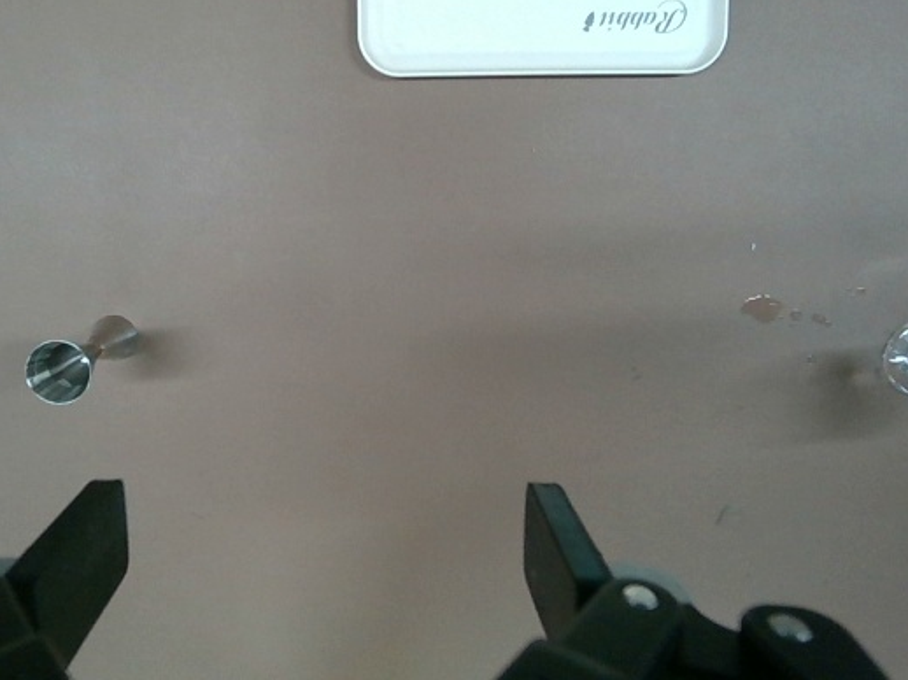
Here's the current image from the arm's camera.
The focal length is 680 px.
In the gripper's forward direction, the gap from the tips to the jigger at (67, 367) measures 32.9 cm.
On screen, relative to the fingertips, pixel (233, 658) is lower.
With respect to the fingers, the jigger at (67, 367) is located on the left.
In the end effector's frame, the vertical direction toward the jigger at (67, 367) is down.
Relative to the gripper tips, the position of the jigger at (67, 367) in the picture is higher.
